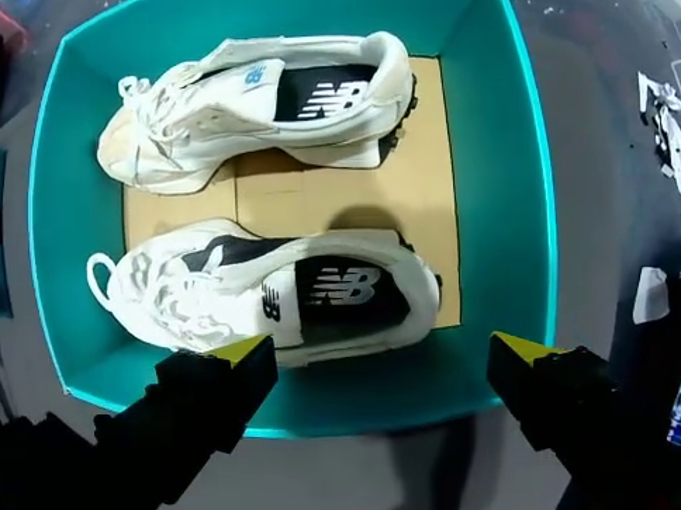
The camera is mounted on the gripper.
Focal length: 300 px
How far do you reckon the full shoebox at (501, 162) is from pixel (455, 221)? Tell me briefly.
9.8cm

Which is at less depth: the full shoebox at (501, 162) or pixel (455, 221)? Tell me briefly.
Looks like the full shoebox at (501, 162).

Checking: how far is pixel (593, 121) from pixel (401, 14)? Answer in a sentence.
My estimate is 31.1cm.

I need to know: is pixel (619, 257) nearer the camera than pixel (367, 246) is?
nope

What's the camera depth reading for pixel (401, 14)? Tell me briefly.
Maybe 18.5cm.

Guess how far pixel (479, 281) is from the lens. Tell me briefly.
About 23.7cm from the camera.

